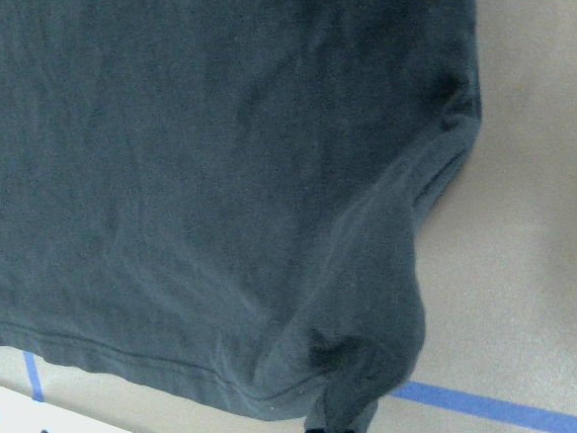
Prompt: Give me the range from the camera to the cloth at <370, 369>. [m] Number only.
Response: 0.162

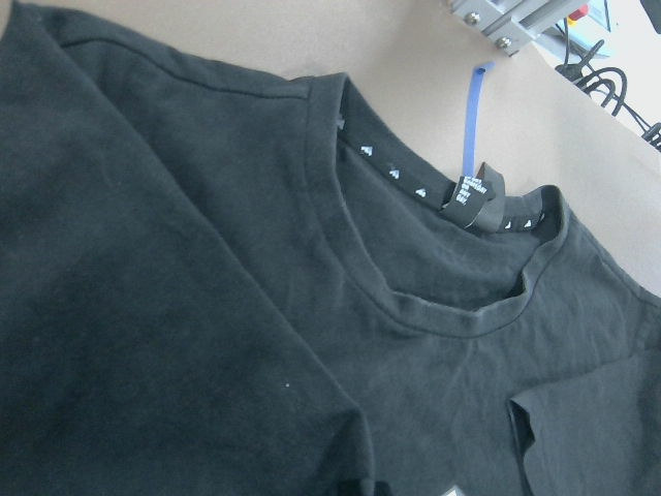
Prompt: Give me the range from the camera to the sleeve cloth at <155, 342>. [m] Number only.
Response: 0.175

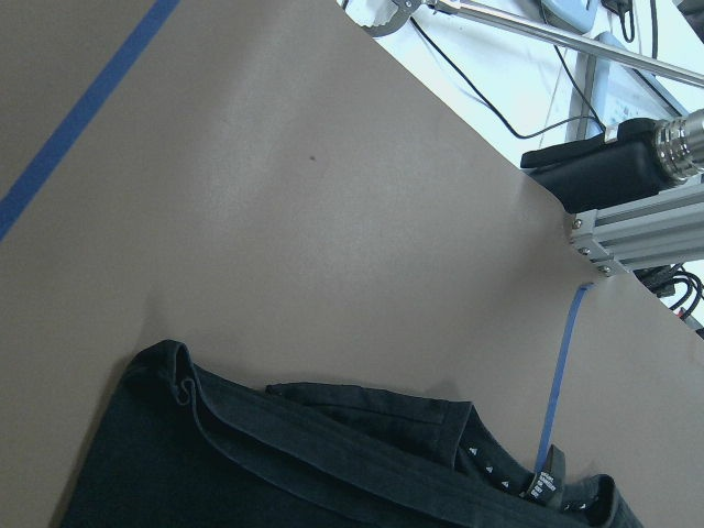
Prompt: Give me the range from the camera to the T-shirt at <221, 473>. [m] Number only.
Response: 0.274

